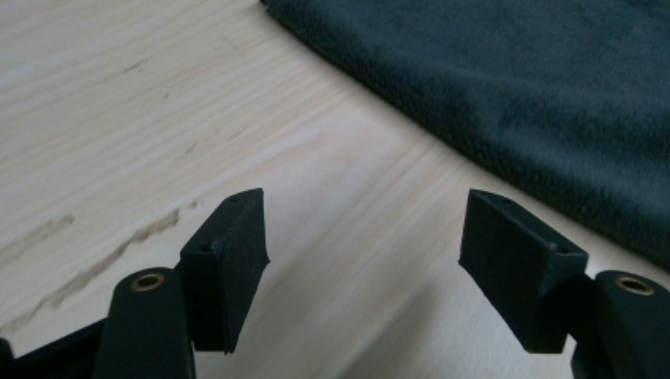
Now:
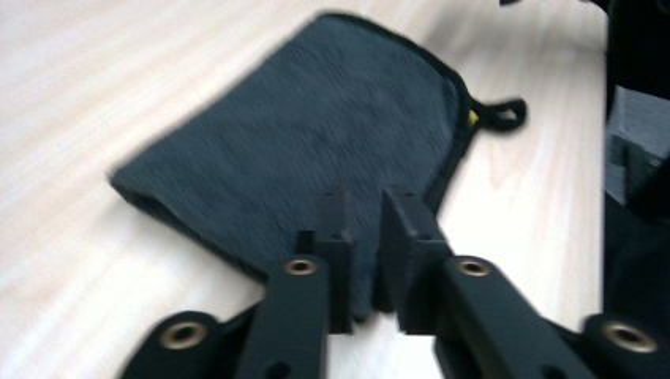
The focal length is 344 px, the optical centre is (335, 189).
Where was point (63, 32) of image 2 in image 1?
out of view
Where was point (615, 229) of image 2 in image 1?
out of view
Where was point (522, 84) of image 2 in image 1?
out of view
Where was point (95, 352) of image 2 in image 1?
[397, 225]
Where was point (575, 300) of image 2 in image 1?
out of view
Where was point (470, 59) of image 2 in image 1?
out of view
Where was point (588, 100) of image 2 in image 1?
out of view
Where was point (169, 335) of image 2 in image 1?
on the gripper
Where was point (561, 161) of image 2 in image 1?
out of view
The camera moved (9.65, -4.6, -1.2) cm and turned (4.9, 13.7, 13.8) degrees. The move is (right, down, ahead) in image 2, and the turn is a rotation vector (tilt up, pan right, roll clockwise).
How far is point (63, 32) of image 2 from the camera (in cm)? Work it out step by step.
Same point in image 1: out of view, so can't triangulate
Depth by eye: about 26.0 cm
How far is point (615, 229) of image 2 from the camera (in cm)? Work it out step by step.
Same point in image 1: out of view, so can't triangulate
Depth by eye: about 33.0 cm
